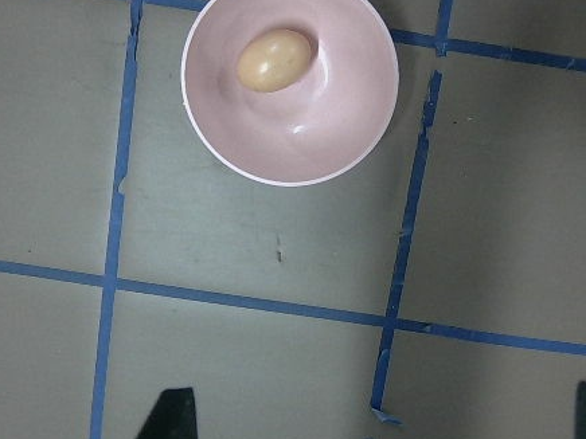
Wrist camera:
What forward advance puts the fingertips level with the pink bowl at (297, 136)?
33.9 cm in the pointing direction.
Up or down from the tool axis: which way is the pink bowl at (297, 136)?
Go up.
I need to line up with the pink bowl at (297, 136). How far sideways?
For the pink bowl at (297, 136): 4.1 cm left.
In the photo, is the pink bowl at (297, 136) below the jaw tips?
No.
